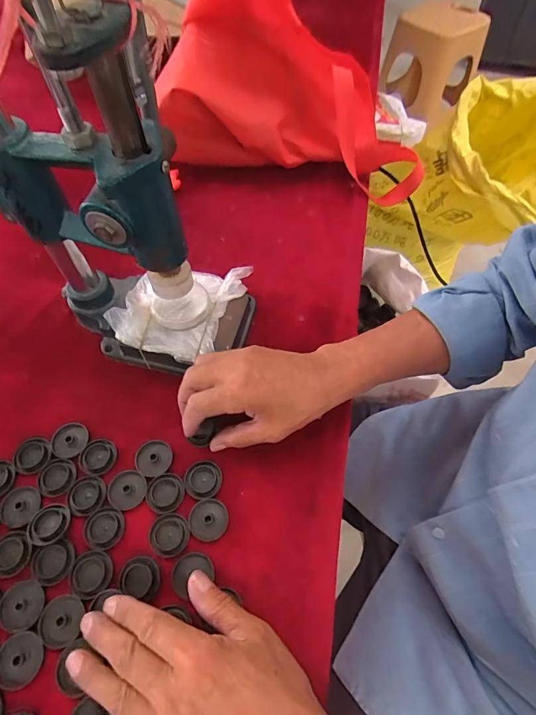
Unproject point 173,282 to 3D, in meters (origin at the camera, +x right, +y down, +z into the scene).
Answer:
(-0.084, -0.066, 0.334)

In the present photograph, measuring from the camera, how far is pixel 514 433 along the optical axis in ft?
1.04

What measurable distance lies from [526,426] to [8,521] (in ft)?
1.45

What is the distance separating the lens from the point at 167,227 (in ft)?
0.94

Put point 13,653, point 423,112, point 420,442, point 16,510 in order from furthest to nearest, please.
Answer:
point 423,112
point 420,442
point 16,510
point 13,653

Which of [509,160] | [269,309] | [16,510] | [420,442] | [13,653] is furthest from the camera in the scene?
[509,160]

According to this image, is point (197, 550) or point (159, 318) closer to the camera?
point (197, 550)

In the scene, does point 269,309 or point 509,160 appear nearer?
point 269,309

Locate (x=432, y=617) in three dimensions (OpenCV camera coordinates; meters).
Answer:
(0.177, 0.278, 0.403)

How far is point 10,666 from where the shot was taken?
0.886 ft

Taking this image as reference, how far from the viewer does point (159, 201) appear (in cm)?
26.4

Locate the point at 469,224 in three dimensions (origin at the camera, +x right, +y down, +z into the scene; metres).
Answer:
(0.498, -0.329, 0.929)

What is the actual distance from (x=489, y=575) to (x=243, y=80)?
0.64m

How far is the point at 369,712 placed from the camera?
1.243 ft

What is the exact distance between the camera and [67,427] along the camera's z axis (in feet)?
1.18

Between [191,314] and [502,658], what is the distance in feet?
1.40

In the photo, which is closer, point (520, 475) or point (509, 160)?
point (520, 475)

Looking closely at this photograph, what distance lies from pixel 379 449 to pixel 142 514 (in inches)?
13.45

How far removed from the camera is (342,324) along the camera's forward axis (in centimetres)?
43.4

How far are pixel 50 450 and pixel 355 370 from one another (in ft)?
0.96

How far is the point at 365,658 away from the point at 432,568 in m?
0.12

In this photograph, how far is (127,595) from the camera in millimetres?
279

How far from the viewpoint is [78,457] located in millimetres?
343
